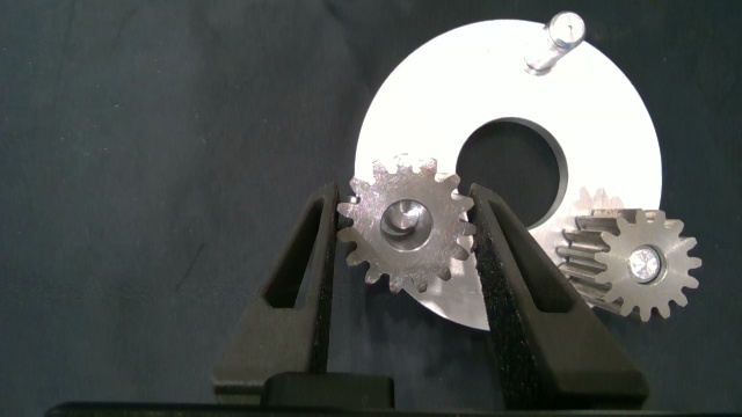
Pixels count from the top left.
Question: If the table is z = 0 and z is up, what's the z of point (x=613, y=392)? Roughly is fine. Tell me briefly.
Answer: Measured up from the table, point (x=613, y=392) is at 11 cm.

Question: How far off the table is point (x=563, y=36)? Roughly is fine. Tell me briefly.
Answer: Relative to the table, the height of point (x=563, y=36) is 4 cm.

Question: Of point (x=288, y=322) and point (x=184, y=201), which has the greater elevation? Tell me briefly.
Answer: Of point (x=288, y=322) and point (x=184, y=201), point (x=288, y=322) is higher.

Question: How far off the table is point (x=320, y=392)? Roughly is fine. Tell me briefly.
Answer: Relative to the table, the height of point (x=320, y=392) is 11 cm.

